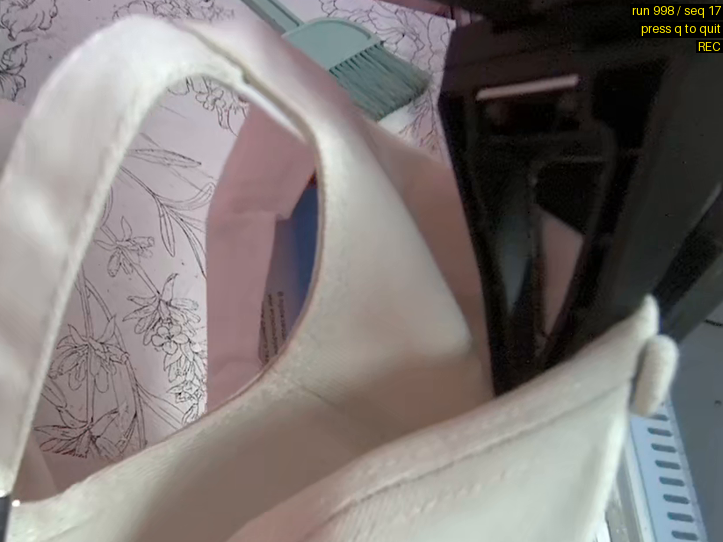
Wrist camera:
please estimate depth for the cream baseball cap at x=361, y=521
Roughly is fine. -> About 10 centimetres.
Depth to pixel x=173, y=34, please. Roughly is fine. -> Around 11 centimetres.
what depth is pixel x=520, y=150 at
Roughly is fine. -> Maybe 15 centimetres.
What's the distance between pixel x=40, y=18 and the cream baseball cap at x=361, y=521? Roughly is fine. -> That's roughly 52 centimetres.
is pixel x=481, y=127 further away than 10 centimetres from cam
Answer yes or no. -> yes
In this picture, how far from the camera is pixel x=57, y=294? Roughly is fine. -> Its depth is about 10 centimetres.
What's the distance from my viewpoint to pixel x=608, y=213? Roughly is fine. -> The camera is 12 centimetres from pixel x=608, y=213.
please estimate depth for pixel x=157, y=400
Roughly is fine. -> The camera is 33 centimetres from pixel x=157, y=400.
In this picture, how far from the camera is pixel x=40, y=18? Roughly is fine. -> About 48 centimetres.
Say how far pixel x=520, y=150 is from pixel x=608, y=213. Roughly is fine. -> Straight line: 3 centimetres.
